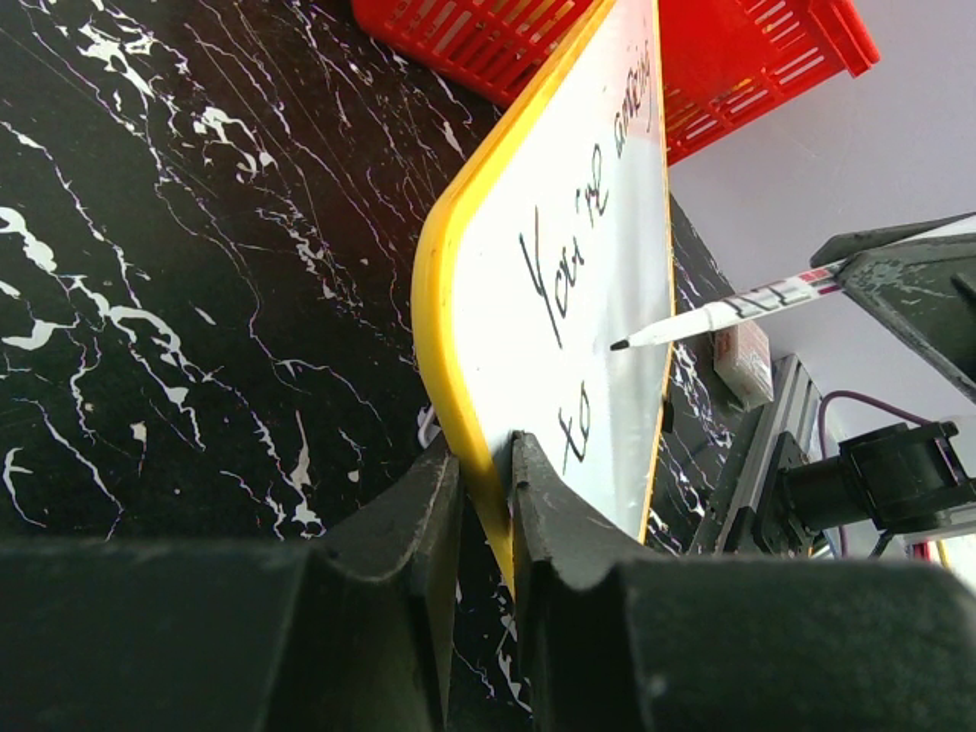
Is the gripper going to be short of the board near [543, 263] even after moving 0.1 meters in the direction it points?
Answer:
nope
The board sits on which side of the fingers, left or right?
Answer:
right
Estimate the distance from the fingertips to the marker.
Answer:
0.126 meters
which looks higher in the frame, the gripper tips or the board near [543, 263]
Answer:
the board near [543, 263]
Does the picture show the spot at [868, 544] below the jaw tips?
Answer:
yep
